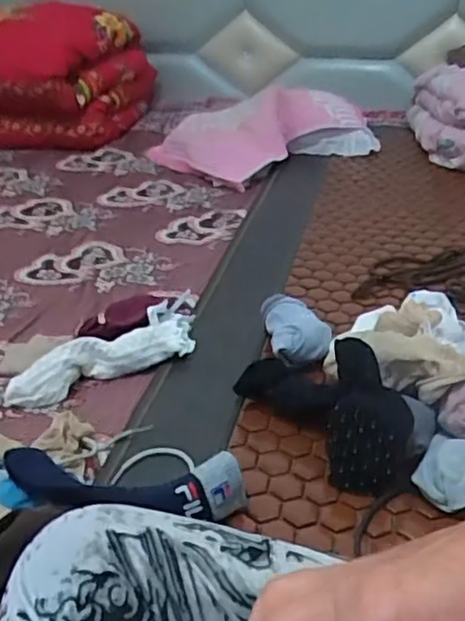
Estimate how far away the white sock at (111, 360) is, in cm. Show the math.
Edges: (3, 395), (191, 324)
Physical size ≈ 23.4 cm
Size in pixels = sqrt((191 - 3)^2 + (395 - 324)^2) = 201 px
Focal length ≈ 650 px
Depth = focal length * physical size / size in pixels = 650 * 23.4 / 201 = 75.7 cm
